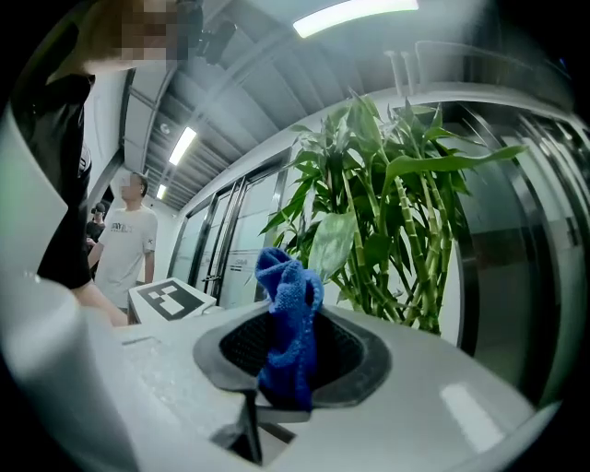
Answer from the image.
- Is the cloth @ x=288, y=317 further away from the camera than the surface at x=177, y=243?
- no
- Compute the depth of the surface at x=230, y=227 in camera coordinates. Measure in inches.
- about 65.0 in
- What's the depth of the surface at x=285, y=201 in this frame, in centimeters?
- about 118.4 cm
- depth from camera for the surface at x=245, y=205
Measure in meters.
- about 1.704 m
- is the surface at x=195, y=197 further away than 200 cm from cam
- yes
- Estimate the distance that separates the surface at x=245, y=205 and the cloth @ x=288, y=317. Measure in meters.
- about 1.802 m
